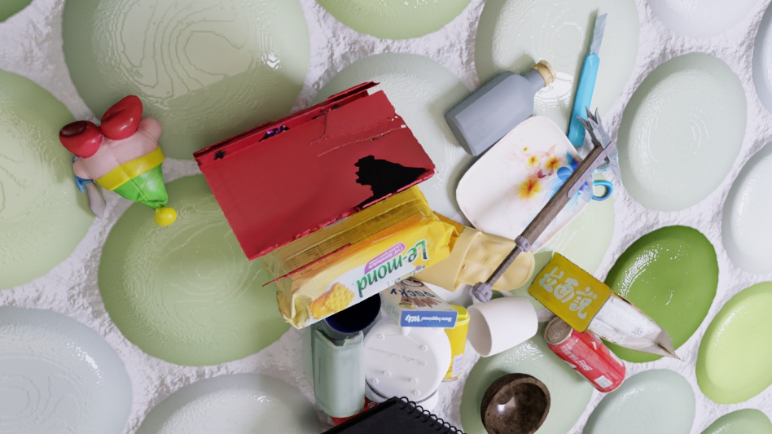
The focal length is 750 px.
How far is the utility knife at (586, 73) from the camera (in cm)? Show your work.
Edge pixels: (600, 13), (574, 146)
Physical size across the line of sight ≈ 19.9 cm
Apparent size = √((600 - 574)² + (146 - 13)²) = 136 px
Distance = focal length × physical size / apparent size = 750 × 19.9 / 136 = 109.7 cm
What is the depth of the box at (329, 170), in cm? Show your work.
Edge pixels: (219, 208), (404, 122)
Physical size across the line of sight ≈ 22.0 cm
Apparent size = √((404 - 219)² + (208 - 122)²) = 204 px
Distance = focal length × physical size / apparent size = 750 × 22.0 / 204 = 80.9 cm
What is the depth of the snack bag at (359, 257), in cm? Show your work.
Edge pixels: (278, 309), (456, 225)
Physical size across the line of sight ≈ 24.9 cm
Apparent size = √((456 - 278)² + (309 - 225)²) = 197 px
Distance = focal length × physical size / apparent size = 750 × 24.9 / 197 = 94.8 cm
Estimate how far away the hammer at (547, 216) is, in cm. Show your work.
Edge pixels: (598, 114), (476, 303)
Physical size across the line of sight ≈ 32.5 cm
Apparent size = √((598 - 476)² + (303 - 114)²) = 225 px
Distance = focal length × physical size / apparent size = 750 × 32.5 / 225 = 108.3 cm
